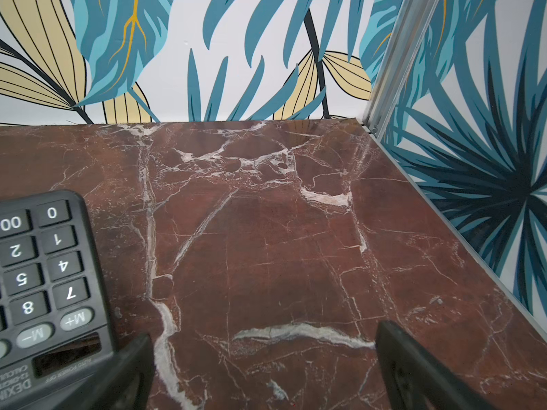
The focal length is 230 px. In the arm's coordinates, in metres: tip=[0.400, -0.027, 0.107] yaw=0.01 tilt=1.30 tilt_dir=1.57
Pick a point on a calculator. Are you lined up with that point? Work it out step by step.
Calculator: pixel (28, 329)
Going straight down, the gripper lands at: (260, 389)
Offset right in the picture ≈ -0.141 m
Offset up in the picture ≈ 0.016 m
Picture right, in the arm's axes = (cos(yaw), sin(yaw)) = (cos(0.01), sin(0.01)) = (1.000, 0.010)
Picture up, in the arm's axes = (-sin(yaw), cos(yaw)) = (-0.010, 1.000)
Move = offset right × picture right + offset up × picture up = -0.141 × (1.000, 0.010) + 0.016 × (-0.010, 1.000) = (-0.141, 0.015) m
New position = tip + move = (0.400, -0.027) + (-0.141, 0.015) = (0.259, -0.012) m
Length of the move = √((-0.141)² + 0.015²) = 0.142 m
Lined up (within 0.02 m)? 0.142 ≥ 0.02, so no
